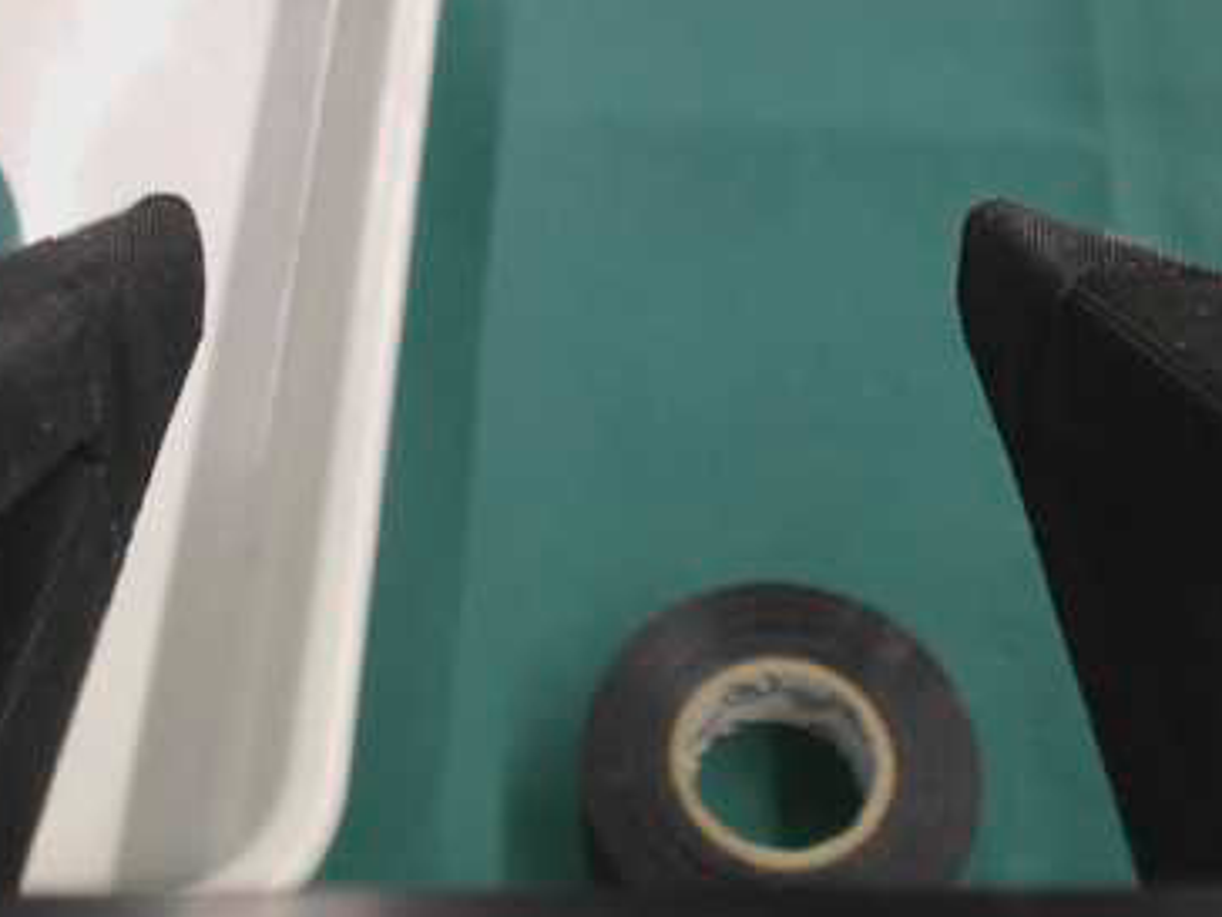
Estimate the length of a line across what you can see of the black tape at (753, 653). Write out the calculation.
Physical span: about 6.6 cm
Edge pixels: (585, 735), (971, 735)
Apparent span = 971 - 585 = 386 px
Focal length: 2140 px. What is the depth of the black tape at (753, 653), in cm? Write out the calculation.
Depth = focal length * physical span / apparent span = 2140 * 6.6 / 386 = 36.6 cm
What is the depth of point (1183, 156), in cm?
47.3
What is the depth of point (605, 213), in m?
0.459
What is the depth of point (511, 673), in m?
0.389
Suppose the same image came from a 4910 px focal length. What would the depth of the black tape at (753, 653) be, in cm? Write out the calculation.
Depth = focal length * physical span / apparent span = 4910 * 6.6 / 386 = 84.0 cm
